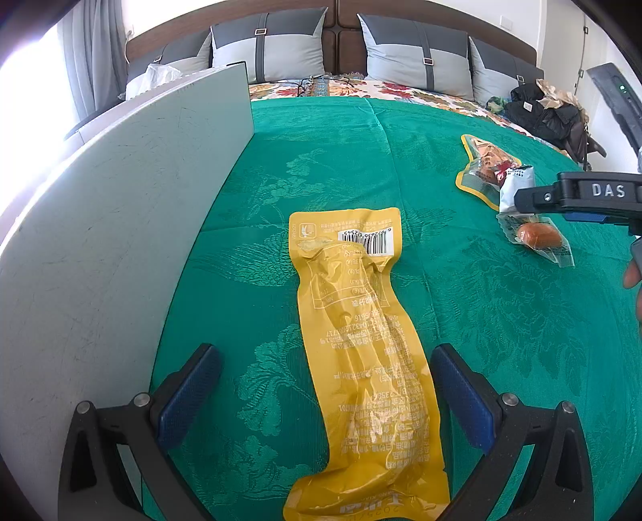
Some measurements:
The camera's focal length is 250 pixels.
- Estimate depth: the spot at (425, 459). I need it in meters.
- The spot at (425, 459) sits about 0.071 metres away.
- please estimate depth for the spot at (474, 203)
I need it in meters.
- The spot at (474, 203) sits about 0.181 metres away.
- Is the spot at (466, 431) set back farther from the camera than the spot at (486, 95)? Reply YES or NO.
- NO.
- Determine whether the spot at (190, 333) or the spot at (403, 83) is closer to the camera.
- The spot at (190, 333), it seems.
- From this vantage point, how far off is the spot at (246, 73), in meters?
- 0.200 metres or so.
